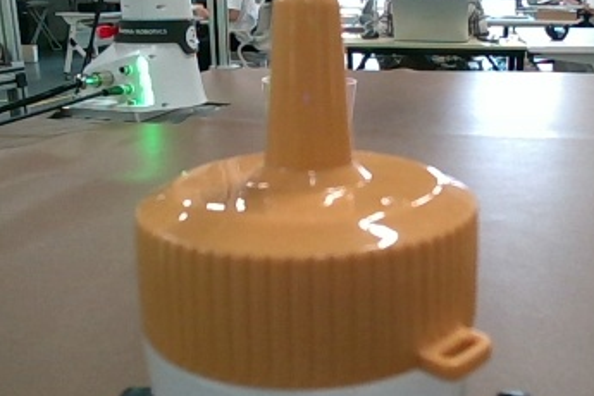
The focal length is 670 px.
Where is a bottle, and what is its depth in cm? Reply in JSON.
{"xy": [315, 346], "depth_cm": 8.2}
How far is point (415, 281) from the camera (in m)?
0.085
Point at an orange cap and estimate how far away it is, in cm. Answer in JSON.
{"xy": [300, 266], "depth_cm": 7.9}
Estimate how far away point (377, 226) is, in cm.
8.6
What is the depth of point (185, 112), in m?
1.067
